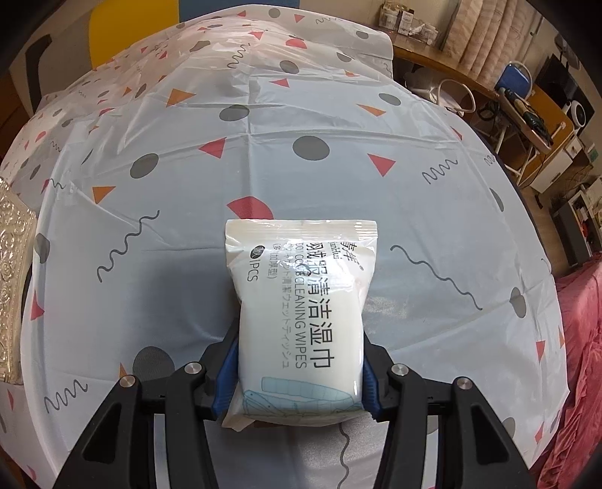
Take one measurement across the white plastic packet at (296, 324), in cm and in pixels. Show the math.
Real span ≈ 5.2 cm
Edge pixels: (240, 324), (362, 326)
Apparent span = √((362 − 240)² + (326 − 324)²) = 122 px
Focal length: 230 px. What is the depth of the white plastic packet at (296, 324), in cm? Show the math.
Depth = focal length × real span / apparent span = 230 × 5.2 / 122 = 9.8 cm
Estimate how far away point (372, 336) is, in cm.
12.4
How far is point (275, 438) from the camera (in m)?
0.098
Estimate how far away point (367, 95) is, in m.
0.230
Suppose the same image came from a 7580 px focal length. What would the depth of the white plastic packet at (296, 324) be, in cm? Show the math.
Depth = focal length × real span / apparent span = 7580 × 5.2 / 122 = 323.1 cm
